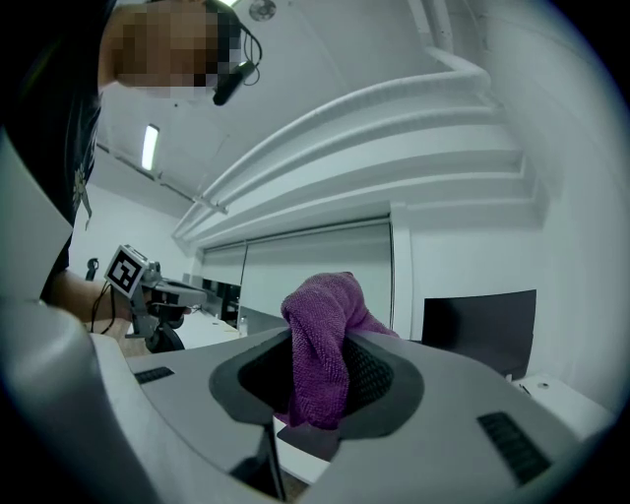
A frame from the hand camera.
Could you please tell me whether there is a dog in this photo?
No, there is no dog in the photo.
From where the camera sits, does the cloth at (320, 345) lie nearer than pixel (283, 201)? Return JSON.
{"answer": true}
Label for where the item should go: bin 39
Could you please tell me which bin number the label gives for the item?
Bin 39
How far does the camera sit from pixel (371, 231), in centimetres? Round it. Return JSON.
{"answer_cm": 109}
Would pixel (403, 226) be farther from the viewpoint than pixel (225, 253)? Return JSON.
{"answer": false}
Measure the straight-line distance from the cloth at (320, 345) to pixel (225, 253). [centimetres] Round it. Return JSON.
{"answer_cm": 251}
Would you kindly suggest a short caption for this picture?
A gripper holding a purple cloth indoors
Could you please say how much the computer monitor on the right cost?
I can't tell from the photo.
